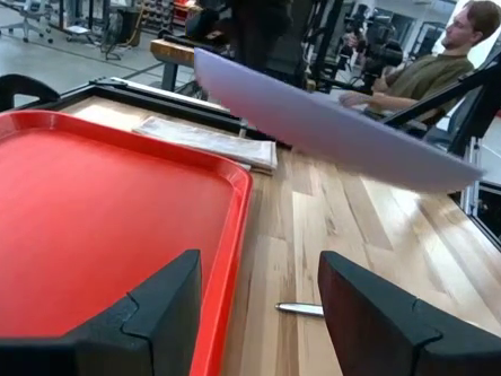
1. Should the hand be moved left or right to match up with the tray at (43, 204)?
Left.
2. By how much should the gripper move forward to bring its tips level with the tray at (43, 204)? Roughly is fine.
About 10 in.
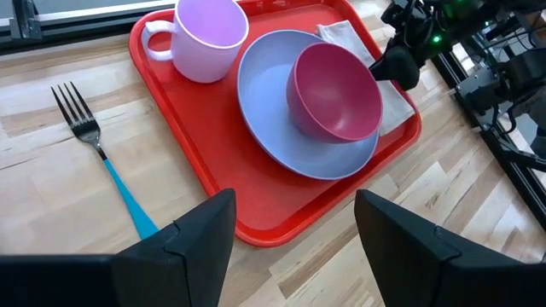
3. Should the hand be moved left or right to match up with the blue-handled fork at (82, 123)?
Left.
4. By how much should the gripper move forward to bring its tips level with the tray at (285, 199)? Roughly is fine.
About 10 in.
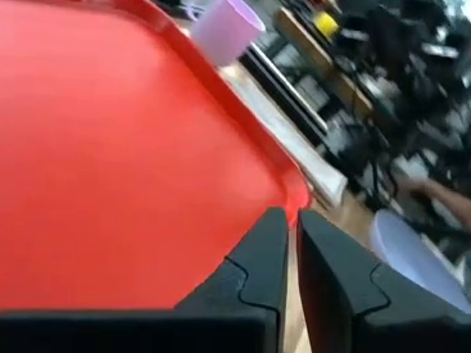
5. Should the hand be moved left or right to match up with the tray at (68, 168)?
Left.
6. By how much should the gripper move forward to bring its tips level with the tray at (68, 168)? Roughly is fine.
About 7 in.
